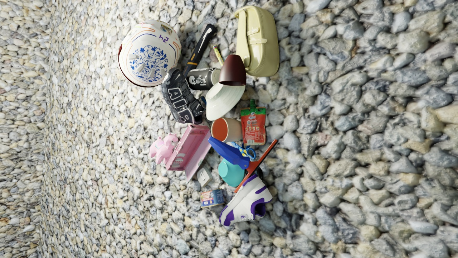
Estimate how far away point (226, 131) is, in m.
1.089
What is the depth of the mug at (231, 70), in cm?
105.0
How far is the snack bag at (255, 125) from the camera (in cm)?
108.8
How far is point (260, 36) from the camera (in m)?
1.025
